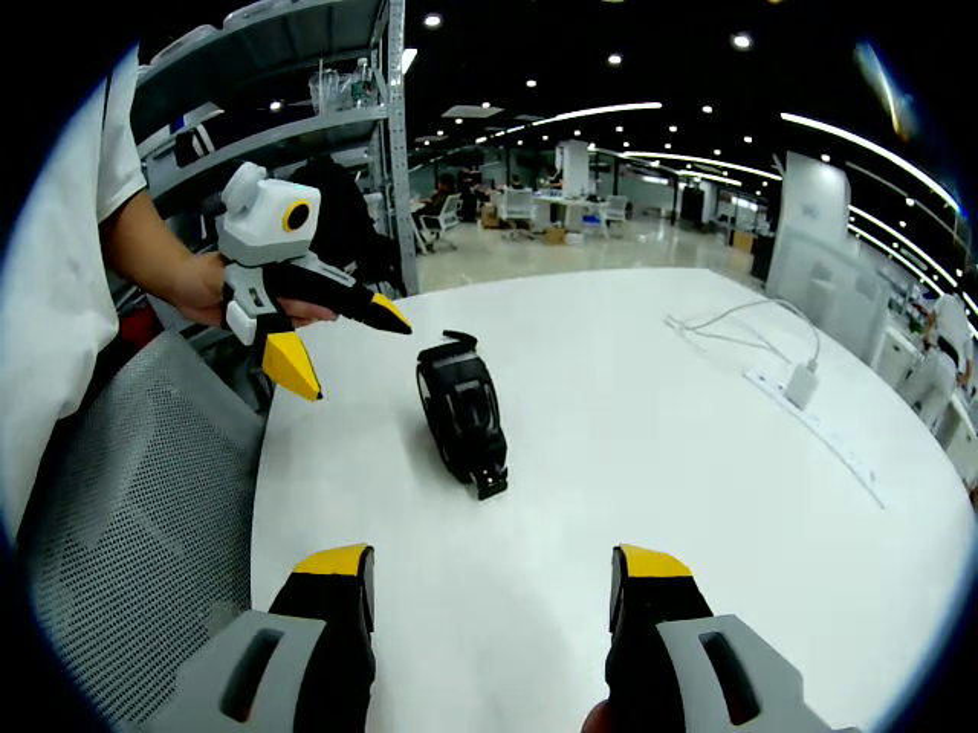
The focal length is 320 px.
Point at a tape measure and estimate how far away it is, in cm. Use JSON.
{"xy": [463, 414], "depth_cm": 21.9}
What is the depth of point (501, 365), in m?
0.371
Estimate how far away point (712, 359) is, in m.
0.353
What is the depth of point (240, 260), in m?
0.171
